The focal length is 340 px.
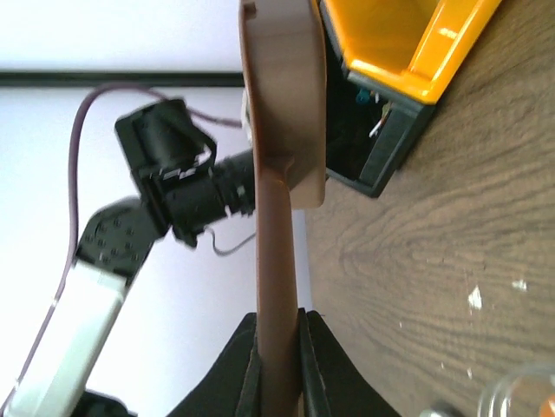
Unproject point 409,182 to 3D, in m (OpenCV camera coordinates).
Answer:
(0.127, -0.024, 0.321)

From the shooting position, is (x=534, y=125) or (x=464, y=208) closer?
(x=534, y=125)

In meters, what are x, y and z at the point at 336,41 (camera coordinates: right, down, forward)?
(0.048, -0.133, 0.268)

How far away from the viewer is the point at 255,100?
9.9cm

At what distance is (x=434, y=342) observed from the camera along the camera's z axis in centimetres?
29.5

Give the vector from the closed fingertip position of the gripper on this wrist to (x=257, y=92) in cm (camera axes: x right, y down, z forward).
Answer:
(-0.7, -6.8, 0.3)

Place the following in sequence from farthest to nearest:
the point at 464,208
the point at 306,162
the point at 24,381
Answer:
1. the point at 24,381
2. the point at 464,208
3. the point at 306,162

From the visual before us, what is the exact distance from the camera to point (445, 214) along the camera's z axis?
27.1 cm

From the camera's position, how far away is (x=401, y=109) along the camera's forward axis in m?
0.257

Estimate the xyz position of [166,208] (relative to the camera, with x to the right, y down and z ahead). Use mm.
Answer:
(-103, 0, 321)

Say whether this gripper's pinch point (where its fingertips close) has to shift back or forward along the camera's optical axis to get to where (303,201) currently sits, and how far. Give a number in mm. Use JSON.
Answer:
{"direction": "forward", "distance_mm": 34}

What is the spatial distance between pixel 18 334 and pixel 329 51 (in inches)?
31.33

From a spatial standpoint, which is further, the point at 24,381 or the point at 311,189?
the point at 24,381

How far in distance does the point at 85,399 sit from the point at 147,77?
65.2cm

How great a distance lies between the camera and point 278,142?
0.108 meters

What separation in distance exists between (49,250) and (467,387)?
0.777 meters

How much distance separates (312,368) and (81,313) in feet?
1.077

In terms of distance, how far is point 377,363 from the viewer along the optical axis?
0.413 meters

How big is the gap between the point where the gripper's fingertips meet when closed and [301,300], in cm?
70.2

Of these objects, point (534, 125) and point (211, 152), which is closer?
point (534, 125)

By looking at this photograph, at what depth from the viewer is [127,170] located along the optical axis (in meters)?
0.760

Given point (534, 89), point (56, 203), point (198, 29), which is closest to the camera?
point (534, 89)

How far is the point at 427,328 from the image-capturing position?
303 millimetres

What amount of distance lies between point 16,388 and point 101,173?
20.42 inches

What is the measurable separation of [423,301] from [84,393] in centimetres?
39.5

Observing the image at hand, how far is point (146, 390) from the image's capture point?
703 millimetres

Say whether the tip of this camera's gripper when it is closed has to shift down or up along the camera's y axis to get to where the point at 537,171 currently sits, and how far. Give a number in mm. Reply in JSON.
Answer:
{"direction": "up", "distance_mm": 55}
